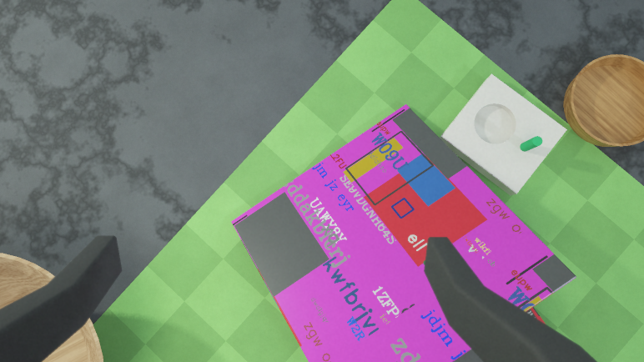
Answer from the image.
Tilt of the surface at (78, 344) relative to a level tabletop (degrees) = 0
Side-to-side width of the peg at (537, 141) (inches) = 0.3
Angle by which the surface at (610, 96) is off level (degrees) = 0
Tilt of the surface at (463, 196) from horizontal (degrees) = 25
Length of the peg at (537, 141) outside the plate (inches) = 0.9
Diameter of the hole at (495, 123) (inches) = 1.3
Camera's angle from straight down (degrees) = 7
